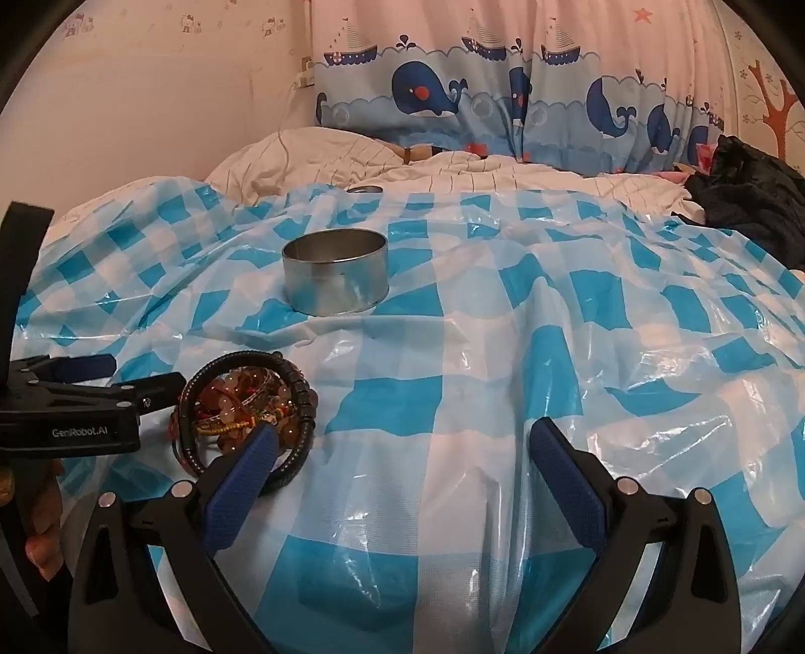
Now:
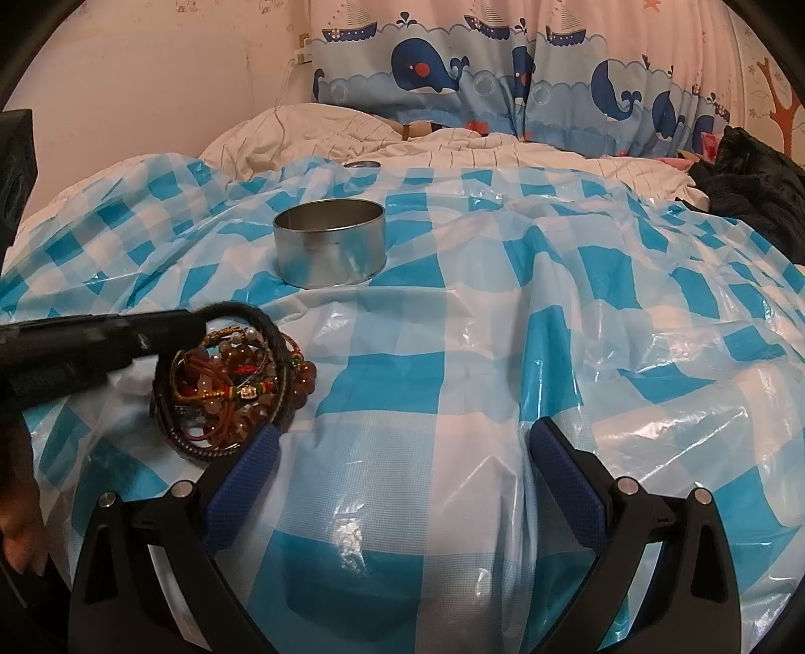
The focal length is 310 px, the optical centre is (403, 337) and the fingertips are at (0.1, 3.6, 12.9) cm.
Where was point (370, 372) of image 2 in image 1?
[373, 394]
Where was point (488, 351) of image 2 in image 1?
[482, 374]
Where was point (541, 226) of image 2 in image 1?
[535, 252]
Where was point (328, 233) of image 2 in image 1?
[334, 264]
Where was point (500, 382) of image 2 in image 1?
[494, 400]
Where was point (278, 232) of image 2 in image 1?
[286, 261]
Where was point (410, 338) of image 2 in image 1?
[410, 364]
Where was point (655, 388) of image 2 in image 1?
[642, 404]
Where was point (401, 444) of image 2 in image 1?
[399, 460]
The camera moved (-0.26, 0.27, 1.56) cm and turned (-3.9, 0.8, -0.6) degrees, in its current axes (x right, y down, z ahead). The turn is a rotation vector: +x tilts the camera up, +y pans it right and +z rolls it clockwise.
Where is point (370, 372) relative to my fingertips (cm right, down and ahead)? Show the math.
In image 1: (373, 394)
Lens distortion: small
Without the rotation = (373, 394) rotated by (3.9, -0.8, 0.6) degrees = (368, 372)
Parallax in x = 368 - 370 = -2 px, too small to triangulate
Depth ~ 16.5 cm
Right of the camera = (x - centre x) * depth / focal length = (370 - 403) * 16.5 / 310 = -1.8 cm
Down from the camera = (y - centre y) * depth / focal length = (372 - 337) * 16.5 / 310 = 1.9 cm
From the fingertips = (right, down, depth) - fingertips = (-1.8, 1.9, 16.5) - (0.1, 3.6, 12.9) = (-1.9, -1.7, 3.6) cm
Between the fingers? no
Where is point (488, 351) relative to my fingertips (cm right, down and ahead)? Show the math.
In image 1: (482, 374)
Lens distortion: too large to triangulate
Depth ~ 16.4 cm
Right of the camera = (x - centre x) * depth / focal length = (488 - 403) * 16.4 / 310 = 4.5 cm
Down from the camera = (y - centre y) * depth / focal length = (351 - 337) * 16.4 / 310 = 0.7 cm
From the fingertips = (right, down, depth) - fingertips = (4.5, 0.7, 16.4) - (0.1, 3.6, 12.9) = (4.4, -2.9, 3.5) cm
Between the fingers? no
